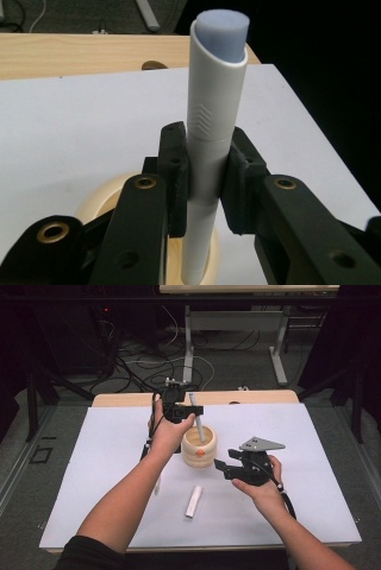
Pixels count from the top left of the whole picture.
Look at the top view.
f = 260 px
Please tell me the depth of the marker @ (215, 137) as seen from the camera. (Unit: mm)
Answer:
82
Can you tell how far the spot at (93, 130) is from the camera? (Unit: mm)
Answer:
291
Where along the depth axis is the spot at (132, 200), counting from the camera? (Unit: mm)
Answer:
67
